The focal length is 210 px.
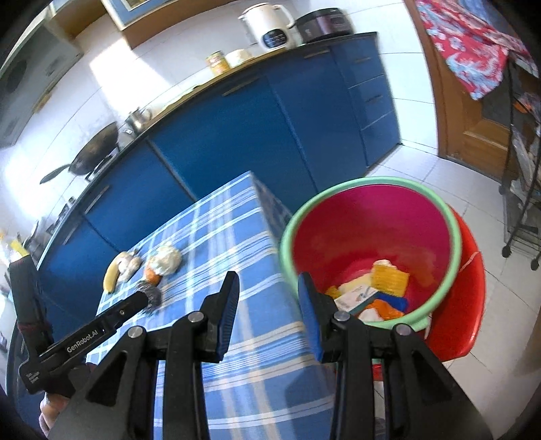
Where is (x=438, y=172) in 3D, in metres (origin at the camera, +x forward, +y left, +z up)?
(0.849, -0.945, 0.289)

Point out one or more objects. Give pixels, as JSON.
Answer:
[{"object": "red cloth", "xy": [473, 44]}]

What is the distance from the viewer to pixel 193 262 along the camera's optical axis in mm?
342

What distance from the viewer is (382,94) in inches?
34.85

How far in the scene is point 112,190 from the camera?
568mm

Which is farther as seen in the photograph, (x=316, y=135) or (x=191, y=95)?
(x=316, y=135)

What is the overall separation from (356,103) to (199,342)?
43.71 inches

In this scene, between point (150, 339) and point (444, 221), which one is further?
point (444, 221)

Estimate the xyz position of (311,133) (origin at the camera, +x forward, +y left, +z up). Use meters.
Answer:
(0.820, -0.181, 0.387)

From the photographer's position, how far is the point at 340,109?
0.822 m

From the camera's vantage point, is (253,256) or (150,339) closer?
(150,339)

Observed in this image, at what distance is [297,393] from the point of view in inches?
5.46

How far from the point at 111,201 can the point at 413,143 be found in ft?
5.345

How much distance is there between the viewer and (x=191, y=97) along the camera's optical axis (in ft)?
1.799

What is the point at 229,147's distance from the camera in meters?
0.701

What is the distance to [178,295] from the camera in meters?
0.300

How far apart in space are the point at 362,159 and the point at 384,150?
229 millimetres

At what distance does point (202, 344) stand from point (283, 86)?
838mm
